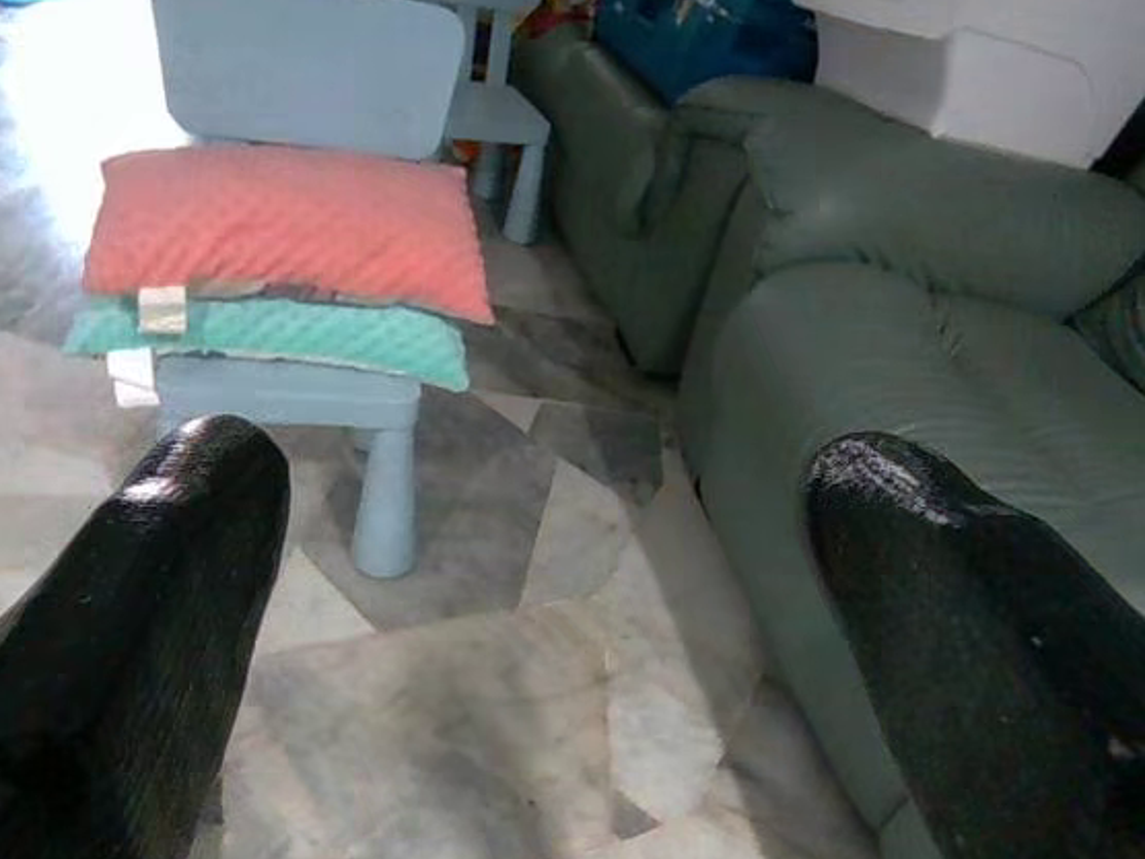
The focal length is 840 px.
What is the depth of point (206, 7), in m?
0.961
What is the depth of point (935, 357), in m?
0.925
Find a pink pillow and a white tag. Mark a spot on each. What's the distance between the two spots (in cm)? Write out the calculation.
Pink pillow: pixel (377, 229), depth ≈ 92.8 cm
White tag: pixel (163, 305), depth ≈ 86.9 cm
Offset in the image plane ≈ 23.3 cm
Depth offset = 92.8 - 86.9 = 5.9 cm
Distance = √(offset in the image plane² + depth offset²) = √(23.3² + 5.9²) = 24.0 cm
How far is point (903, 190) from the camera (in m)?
1.048
